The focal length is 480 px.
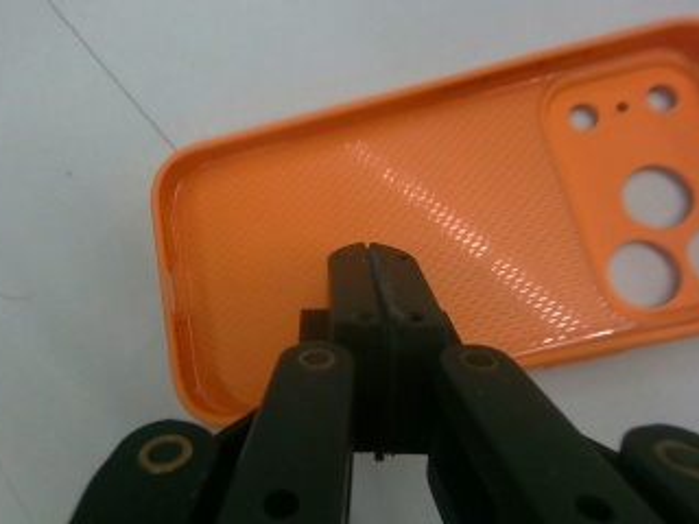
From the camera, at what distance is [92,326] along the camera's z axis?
0.130 meters

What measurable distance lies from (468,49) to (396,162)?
42 millimetres

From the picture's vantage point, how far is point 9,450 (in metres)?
0.124

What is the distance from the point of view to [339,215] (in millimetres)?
129

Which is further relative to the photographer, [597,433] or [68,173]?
[68,173]

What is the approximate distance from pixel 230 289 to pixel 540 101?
0.323 ft

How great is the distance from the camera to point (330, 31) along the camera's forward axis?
0.472 ft

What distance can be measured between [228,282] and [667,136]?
0.122 metres

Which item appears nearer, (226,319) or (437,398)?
(437,398)

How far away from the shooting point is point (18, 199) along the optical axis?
0.139 meters

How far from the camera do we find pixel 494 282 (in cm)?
12.3

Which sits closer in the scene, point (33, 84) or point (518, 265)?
point (518, 265)

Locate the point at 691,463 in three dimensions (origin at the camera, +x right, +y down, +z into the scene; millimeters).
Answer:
(39, 23, 55)

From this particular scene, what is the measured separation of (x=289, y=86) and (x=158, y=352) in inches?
3.37

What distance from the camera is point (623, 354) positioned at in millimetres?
119

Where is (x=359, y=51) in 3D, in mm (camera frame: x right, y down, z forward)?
(3, -63, 142)

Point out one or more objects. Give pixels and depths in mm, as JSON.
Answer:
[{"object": "orange phone case", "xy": [431, 208], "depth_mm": 128}]

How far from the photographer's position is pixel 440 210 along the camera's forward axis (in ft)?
0.418
